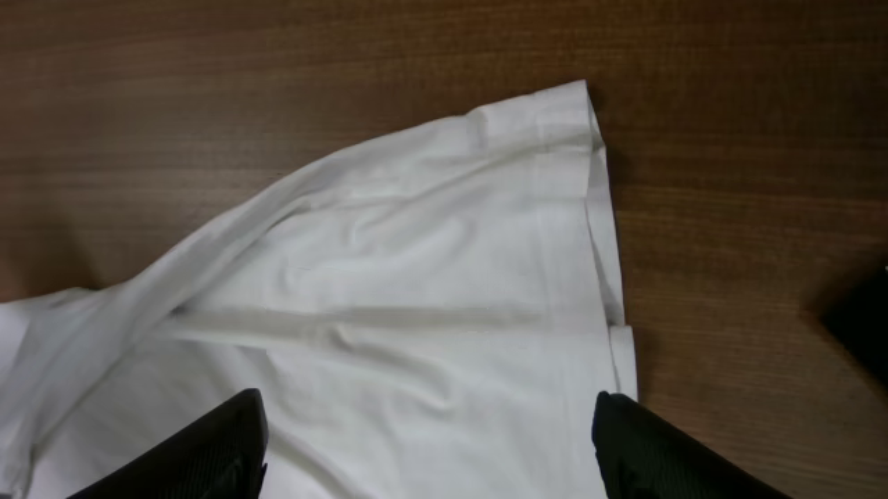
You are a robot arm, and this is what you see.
Measured along the approach axis, the fingertips are short of the limp white garment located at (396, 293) by 146 millimeters.
Relative to my fingers, the limp white garment is on my left.
